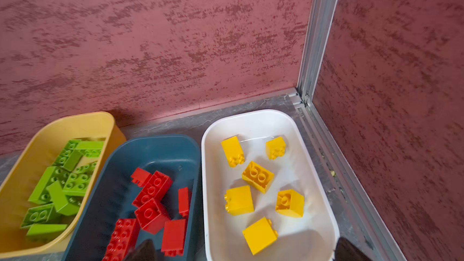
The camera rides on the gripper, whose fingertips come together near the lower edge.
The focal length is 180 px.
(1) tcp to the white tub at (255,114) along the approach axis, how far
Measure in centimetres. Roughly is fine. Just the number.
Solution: 26
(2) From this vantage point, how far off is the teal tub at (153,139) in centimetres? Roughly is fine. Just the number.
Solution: 33
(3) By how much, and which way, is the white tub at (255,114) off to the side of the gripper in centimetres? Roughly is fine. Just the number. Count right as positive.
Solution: 3
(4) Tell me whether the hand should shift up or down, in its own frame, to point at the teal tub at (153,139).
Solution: down
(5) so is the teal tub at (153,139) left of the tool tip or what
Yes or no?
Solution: Yes.
